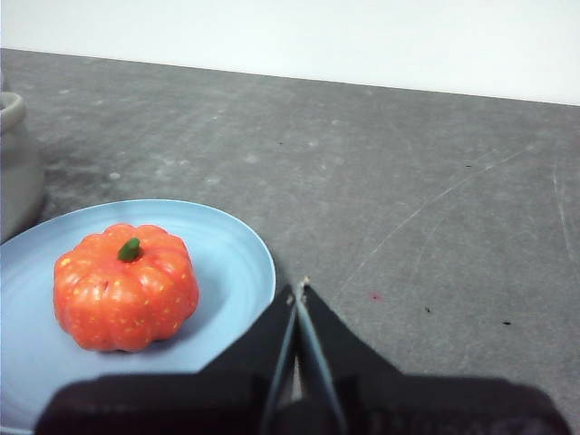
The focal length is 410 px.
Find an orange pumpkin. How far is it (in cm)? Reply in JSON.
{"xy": [128, 292], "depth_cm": 21.8}
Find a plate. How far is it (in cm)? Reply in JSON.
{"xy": [43, 358], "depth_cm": 24.0}
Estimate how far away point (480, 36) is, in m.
0.653
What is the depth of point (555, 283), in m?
0.314
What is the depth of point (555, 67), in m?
0.653
